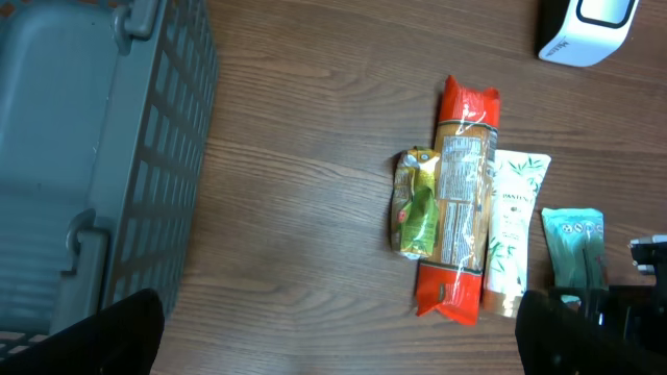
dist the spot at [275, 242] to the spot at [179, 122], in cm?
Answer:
About 21 cm.
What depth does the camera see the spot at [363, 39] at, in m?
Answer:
0.46 m, roughly.
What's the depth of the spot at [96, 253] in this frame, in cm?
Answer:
15 cm, roughly.
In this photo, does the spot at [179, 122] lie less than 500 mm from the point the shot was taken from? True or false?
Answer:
true
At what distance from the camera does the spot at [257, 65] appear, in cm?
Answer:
It's roughly 44 cm from the lens.
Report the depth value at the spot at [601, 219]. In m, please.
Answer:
Around 0.45 m.
